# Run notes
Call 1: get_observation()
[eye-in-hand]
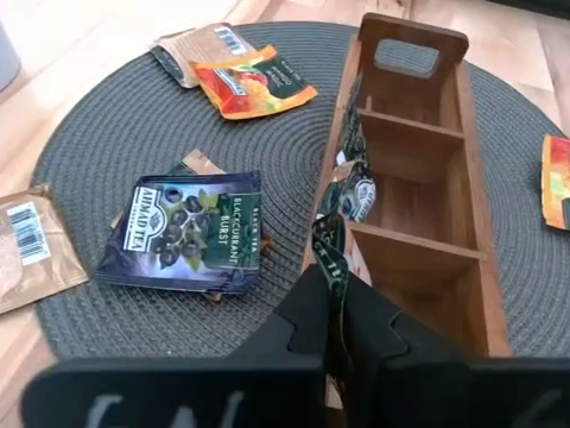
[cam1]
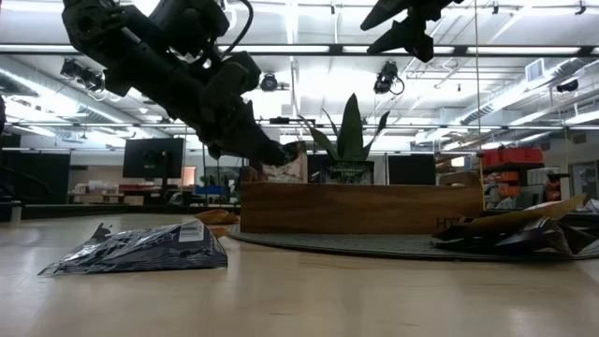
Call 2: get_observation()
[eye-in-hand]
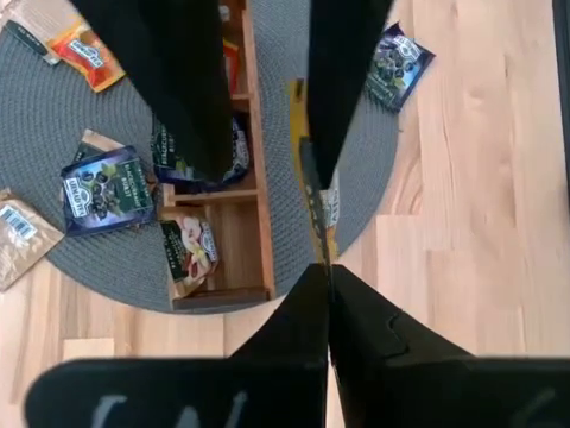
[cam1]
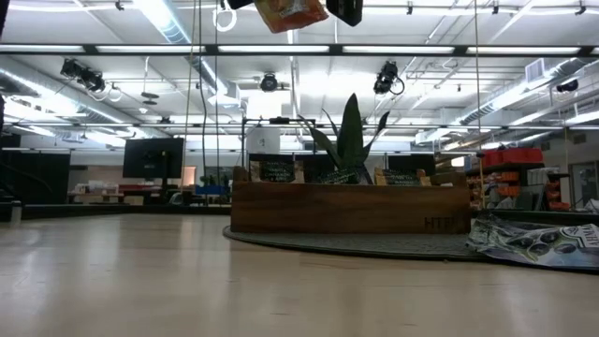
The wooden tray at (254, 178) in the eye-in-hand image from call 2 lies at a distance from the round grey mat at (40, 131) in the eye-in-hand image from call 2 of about 19 cm.
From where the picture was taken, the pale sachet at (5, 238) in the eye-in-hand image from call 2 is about 32 cm away.
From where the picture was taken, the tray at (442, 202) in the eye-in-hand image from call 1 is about 21 cm away.
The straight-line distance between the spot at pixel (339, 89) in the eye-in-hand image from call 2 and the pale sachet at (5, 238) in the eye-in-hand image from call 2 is 35 cm.
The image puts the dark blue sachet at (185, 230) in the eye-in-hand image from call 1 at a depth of 19 cm.
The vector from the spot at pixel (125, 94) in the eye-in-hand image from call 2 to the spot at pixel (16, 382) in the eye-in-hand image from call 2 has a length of 26 cm.
